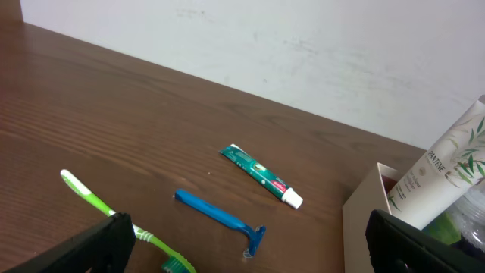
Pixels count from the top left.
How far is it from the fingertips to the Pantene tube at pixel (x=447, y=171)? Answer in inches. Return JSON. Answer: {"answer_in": 9.5}
